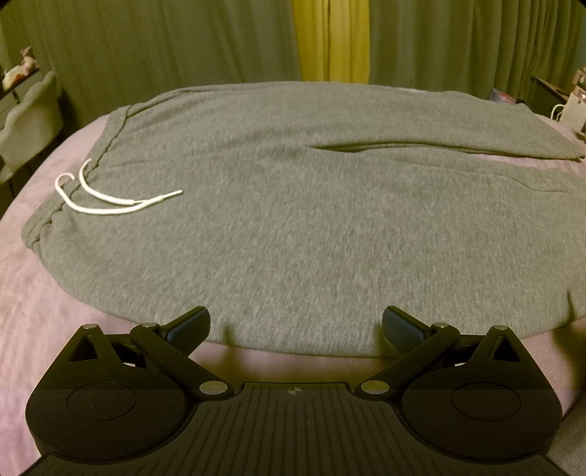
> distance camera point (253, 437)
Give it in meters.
0.045 m
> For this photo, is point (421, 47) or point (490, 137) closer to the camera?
point (490, 137)
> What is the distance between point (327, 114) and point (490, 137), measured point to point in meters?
0.249 m
